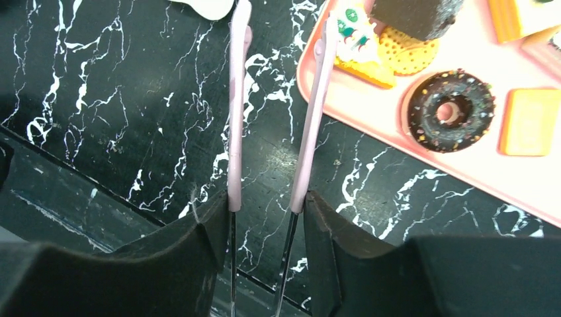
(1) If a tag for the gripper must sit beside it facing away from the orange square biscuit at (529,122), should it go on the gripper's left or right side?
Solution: left
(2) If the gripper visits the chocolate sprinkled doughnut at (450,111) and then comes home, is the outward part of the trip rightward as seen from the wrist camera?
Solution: yes
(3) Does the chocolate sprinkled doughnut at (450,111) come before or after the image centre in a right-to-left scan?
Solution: before
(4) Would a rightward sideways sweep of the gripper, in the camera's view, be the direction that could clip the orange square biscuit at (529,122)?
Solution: yes
